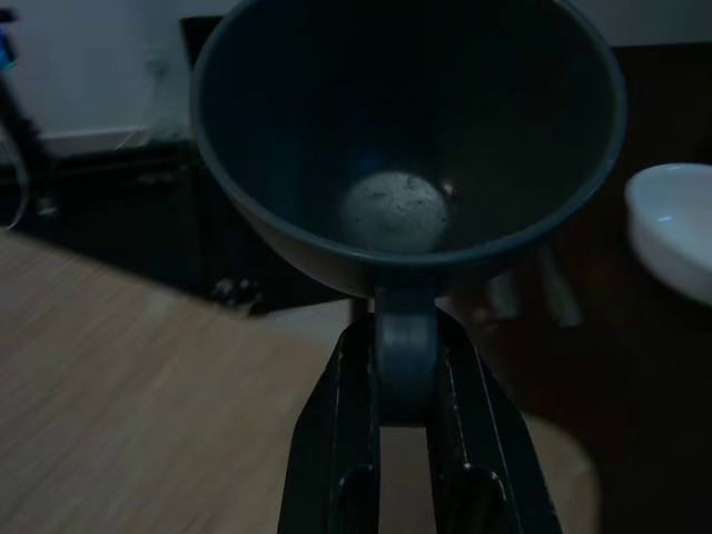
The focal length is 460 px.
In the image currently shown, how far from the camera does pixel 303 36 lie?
12.4cm

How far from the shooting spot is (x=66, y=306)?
11.07 inches

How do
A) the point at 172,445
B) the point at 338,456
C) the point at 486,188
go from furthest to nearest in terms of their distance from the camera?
the point at 172,445 > the point at 486,188 > the point at 338,456

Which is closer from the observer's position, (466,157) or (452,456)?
(452,456)

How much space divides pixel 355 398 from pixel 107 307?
0.851 feet

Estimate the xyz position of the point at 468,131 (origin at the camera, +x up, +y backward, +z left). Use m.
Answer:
(0.045, -0.152, -0.034)

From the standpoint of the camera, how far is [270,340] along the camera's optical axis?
26.3cm

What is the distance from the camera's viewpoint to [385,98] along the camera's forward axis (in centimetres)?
15.2

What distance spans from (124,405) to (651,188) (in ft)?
1.381

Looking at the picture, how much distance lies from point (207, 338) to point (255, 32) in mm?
193

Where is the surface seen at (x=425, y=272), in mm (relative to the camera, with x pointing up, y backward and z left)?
(-1, -80, -10)

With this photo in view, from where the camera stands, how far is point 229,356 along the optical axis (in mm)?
254

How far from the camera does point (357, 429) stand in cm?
7.1

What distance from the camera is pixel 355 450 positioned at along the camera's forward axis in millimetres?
68

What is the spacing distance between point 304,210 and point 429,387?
86 mm

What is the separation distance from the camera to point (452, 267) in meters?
0.079

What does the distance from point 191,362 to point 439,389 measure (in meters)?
0.206

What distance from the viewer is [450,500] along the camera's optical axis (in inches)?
2.77

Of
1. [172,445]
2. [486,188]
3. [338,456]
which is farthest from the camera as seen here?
[172,445]

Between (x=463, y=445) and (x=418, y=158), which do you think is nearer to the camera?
(x=463, y=445)

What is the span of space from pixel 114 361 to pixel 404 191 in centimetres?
19.5

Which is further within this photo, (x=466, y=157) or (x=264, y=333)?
(x=264, y=333)

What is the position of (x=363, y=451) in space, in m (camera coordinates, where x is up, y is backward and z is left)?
(-0.027, -0.068, 0.001)
